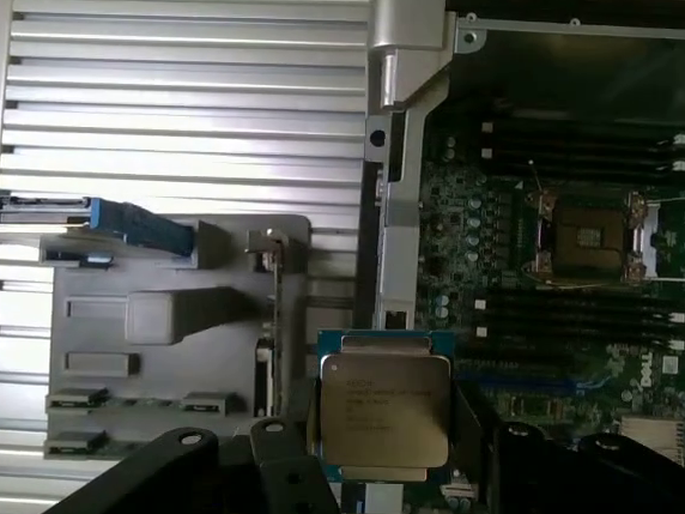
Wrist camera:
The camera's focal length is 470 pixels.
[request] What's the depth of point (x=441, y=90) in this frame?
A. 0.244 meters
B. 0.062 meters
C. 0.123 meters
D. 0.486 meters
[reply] A.
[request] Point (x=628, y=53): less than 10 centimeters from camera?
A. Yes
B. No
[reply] B.
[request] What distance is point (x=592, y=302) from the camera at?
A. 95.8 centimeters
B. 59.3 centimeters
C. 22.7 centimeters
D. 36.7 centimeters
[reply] D.
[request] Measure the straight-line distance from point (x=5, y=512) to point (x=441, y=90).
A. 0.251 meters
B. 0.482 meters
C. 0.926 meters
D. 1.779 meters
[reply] B.
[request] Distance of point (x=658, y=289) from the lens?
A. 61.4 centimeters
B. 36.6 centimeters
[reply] B.
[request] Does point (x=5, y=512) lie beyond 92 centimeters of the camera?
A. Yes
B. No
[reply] B.
